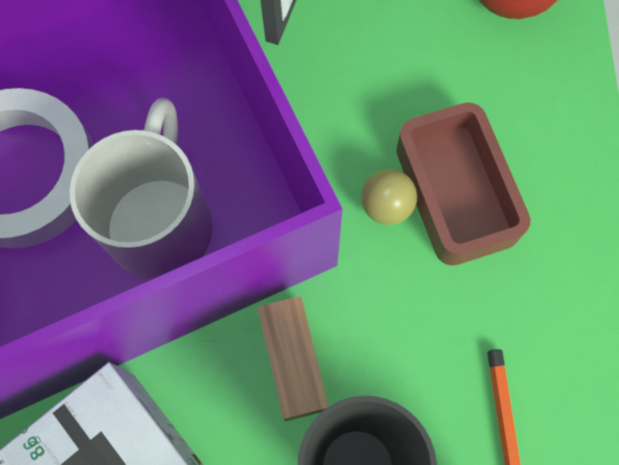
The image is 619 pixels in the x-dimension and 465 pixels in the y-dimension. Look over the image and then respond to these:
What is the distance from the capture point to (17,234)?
49.9 cm

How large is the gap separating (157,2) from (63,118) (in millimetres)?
121

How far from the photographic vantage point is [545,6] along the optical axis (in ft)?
1.761

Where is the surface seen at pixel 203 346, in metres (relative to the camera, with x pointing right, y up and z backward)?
(-0.070, -0.075, -0.503)

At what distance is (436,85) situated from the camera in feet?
1.826

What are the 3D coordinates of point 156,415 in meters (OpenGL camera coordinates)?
(-0.091, -0.108, -0.453)

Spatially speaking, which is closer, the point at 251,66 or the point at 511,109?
the point at 251,66

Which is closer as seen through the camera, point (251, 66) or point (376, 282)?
point (251, 66)

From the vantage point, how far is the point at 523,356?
1.635 ft

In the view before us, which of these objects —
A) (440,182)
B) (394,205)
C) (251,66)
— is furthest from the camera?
(440,182)

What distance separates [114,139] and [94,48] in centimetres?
14.2

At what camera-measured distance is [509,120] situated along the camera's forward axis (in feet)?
1.797

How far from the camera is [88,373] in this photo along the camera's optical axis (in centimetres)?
48.3

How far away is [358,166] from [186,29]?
167mm

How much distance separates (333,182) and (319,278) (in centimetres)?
7.0

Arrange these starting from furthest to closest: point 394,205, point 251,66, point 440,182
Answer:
1. point 440,182
2. point 394,205
3. point 251,66

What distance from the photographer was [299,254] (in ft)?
1.468

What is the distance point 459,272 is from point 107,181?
9.45 inches

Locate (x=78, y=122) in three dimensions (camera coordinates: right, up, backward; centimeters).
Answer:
(-15.8, 7.5, -52.2)

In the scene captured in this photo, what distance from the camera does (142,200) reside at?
0.526m

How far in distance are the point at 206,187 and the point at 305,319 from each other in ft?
0.403

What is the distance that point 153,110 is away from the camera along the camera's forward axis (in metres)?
0.472
